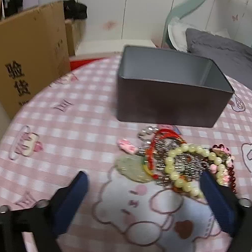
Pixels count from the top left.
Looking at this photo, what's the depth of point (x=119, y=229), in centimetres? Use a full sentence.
From the viewpoint of this photo, point (x=119, y=229) is 11.9 centimetres away.

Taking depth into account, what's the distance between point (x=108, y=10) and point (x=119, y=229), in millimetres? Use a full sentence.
The Euclidean distance from point (x=108, y=10) to point (x=119, y=229) measures 1374 millimetres.

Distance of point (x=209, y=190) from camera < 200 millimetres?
yes

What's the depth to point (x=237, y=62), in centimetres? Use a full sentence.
From where the picture was taken, point (x=237, y=62) is about 83.7 centimetres away.

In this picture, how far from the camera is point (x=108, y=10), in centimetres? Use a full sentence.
Relative to the camera, point (x=108, y=10) sits at a depth of 100.5 centimetres.

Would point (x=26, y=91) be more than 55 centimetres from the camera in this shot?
yes

